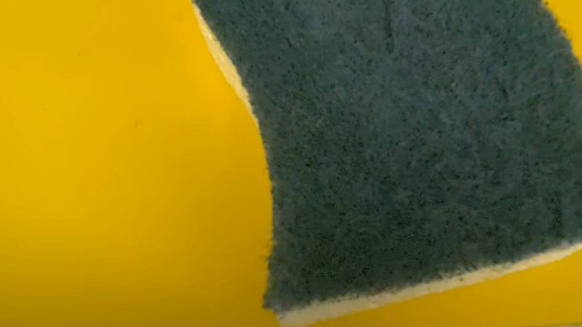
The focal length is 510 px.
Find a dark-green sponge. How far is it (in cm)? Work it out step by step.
Pixel: (432, 113)
Edges: (236, 83), (541, 1)
Apparent span = √((541 - 236)² + (83 - 1)²) = 316 px
Real span ≈ 6.3 cm
Distance from the camera = focal length · real span / apparent span = 510 · 6.3 / 316 = 10.2 cm
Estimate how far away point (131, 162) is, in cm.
11.4
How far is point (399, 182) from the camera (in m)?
0.091
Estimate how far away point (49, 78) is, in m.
0.120
